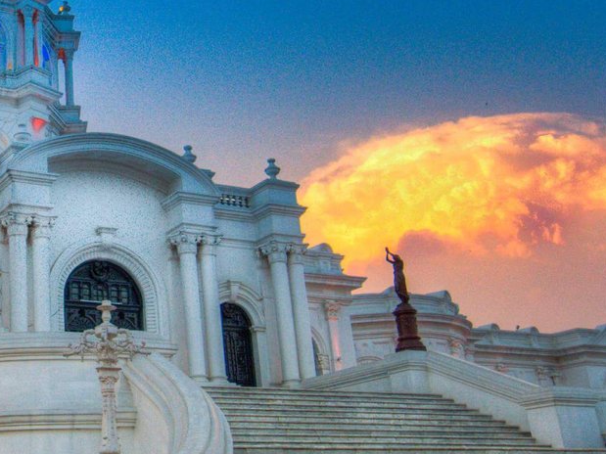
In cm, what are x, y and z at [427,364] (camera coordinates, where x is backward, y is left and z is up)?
(-1864, -256, -293)

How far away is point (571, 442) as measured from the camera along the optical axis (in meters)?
15.6

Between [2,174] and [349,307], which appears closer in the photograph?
[2,174]

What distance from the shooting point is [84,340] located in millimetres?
10077

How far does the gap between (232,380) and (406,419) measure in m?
7.68

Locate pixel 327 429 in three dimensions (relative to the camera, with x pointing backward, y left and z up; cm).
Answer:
(-1438, -38, -337)

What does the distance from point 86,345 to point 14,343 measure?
90.5 inches

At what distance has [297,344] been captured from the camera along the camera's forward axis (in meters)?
23.2

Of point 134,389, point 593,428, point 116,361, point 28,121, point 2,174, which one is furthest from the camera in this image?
point 28,121

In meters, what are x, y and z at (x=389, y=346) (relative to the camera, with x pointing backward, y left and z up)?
(-34.56, -3.28, -4.75)

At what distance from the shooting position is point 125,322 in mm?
21358

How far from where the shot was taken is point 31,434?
35.7 feet

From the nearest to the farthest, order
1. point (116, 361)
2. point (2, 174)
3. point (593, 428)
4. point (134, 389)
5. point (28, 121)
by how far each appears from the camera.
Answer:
point (116, 361) < point (134, 389) < point (593, 428) < point (2, 174) < point (28, 121)

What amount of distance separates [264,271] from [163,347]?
350 inches

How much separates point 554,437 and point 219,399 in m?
5.87

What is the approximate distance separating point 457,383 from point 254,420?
554 centimetres

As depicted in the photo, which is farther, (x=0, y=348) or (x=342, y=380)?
(x=342, y=380)

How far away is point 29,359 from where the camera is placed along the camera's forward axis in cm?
1145

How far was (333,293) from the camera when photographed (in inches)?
1206

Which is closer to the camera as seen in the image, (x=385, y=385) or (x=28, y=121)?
(x=385, y=385)

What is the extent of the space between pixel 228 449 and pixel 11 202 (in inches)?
506

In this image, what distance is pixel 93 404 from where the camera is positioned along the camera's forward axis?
443 inches

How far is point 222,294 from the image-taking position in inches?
904
